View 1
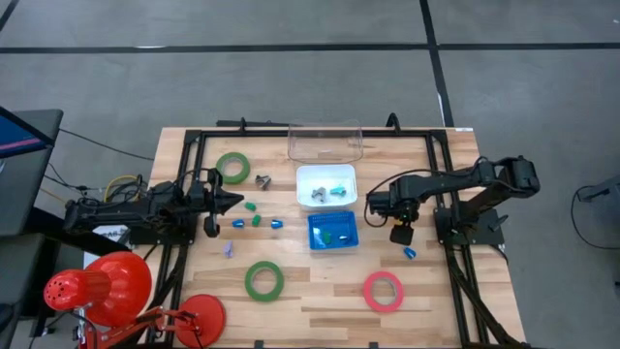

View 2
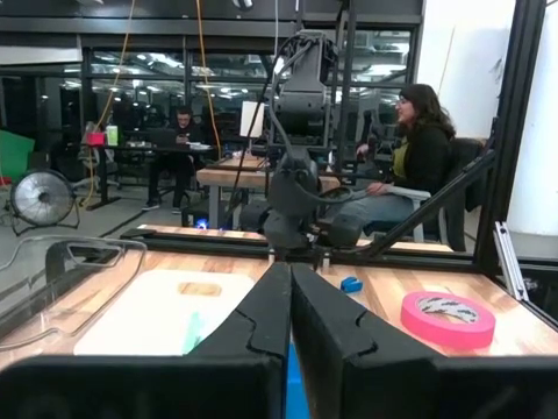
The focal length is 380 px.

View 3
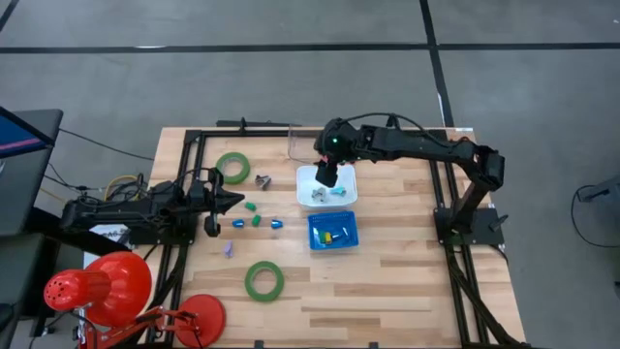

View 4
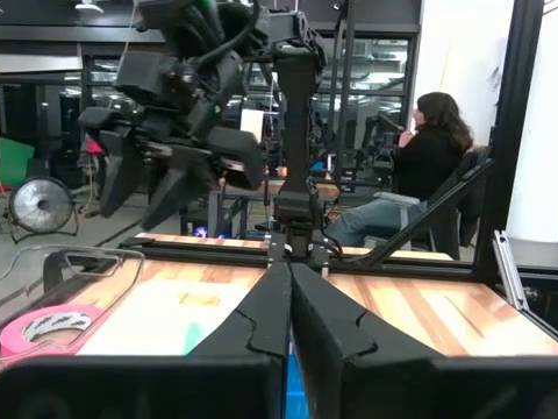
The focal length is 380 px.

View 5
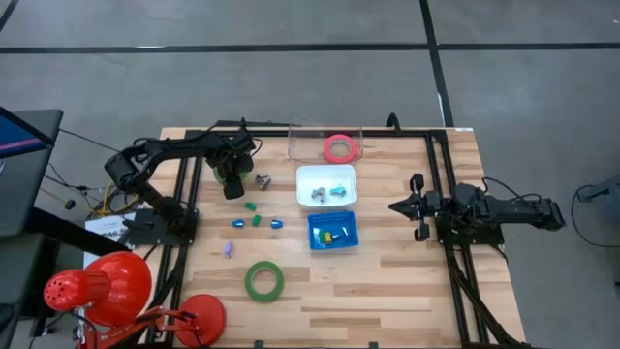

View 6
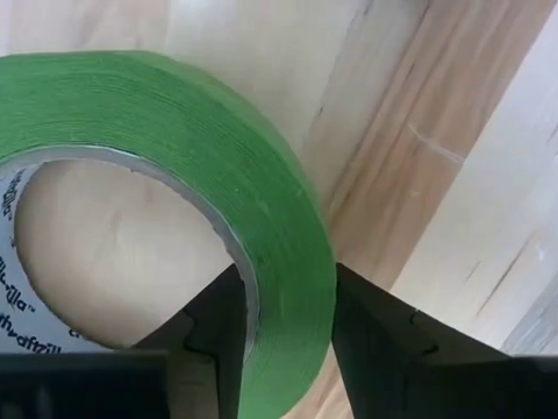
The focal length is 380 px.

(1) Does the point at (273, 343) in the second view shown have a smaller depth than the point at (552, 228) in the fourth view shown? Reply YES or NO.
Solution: YES
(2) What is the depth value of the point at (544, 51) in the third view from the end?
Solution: Roughly 3.56 m
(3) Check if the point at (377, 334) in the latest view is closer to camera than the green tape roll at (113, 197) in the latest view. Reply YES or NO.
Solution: YES
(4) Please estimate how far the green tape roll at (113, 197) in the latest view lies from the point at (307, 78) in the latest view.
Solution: Roughly 0.07 m
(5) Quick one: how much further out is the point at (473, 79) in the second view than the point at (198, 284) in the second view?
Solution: Roughly 3.27 m
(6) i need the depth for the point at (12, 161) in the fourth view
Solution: Roughly 4.46 m
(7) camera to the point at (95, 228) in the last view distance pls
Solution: Roughly 0.12 m
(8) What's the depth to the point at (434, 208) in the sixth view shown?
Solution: Roughly 0.11 m
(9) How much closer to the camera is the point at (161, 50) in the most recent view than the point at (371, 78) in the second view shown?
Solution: 4.10 m
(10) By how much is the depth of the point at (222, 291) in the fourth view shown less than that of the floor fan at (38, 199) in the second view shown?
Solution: 2.89 m
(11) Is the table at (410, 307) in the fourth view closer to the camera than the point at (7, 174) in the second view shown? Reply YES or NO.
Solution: YES
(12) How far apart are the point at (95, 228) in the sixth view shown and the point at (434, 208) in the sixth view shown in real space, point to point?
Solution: Roughly 0.10 m
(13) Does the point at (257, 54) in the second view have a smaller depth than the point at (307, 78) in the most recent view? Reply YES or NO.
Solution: NO
